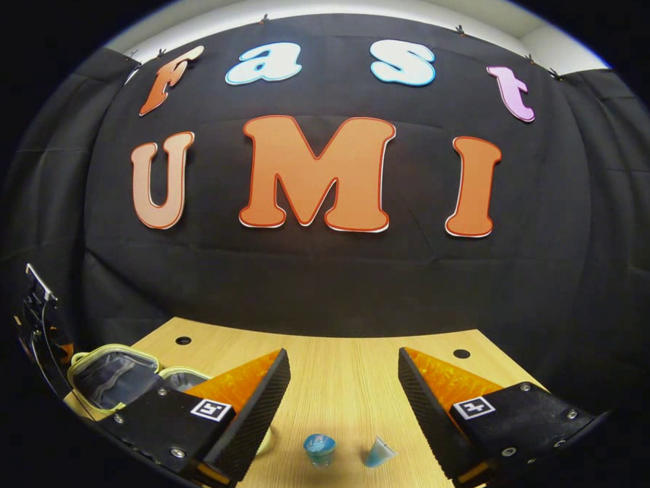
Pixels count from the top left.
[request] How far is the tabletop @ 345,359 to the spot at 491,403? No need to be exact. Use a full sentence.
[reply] Measured in 3D, the distance from the tabletop @ 345,359 to the spot at 491,403 is 57 centimetres.
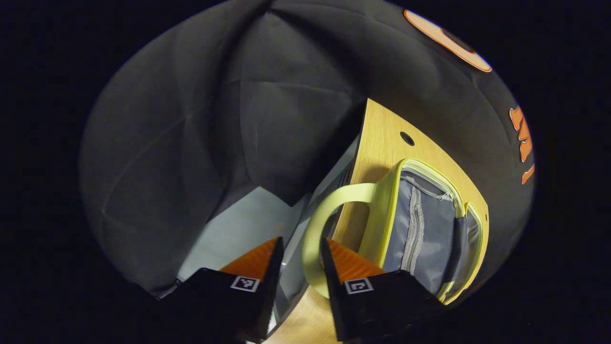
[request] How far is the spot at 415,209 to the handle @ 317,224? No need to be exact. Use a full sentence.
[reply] Measured in 3D, the distance from the spot at 415,209 to the handle @ 317,224 is 17 centimetres.
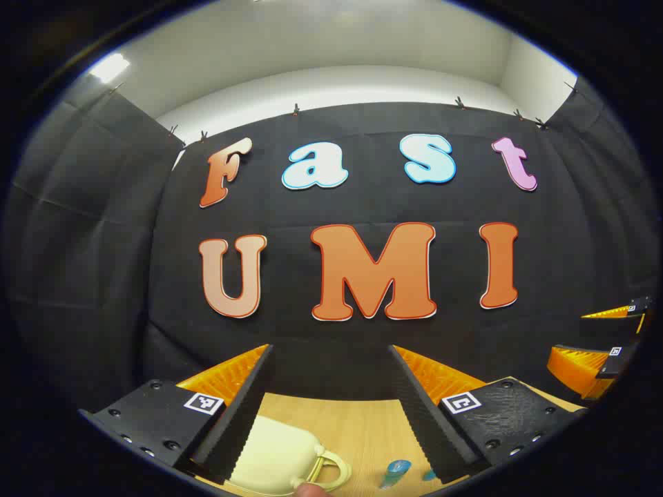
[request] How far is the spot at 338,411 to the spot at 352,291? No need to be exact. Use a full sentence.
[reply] Measured in 3D, the distance from the spot at 338,411 to the spot at 352,291 is 49 centimetres.
